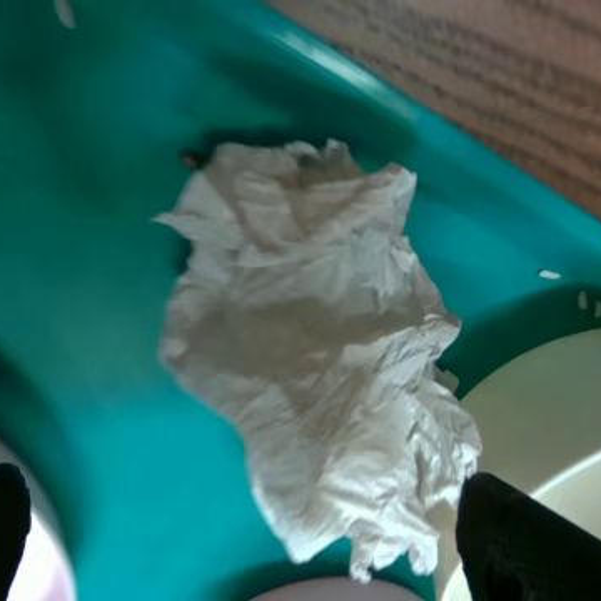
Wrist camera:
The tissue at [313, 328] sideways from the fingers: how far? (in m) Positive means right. +0.015
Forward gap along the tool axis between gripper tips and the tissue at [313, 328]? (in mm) 27
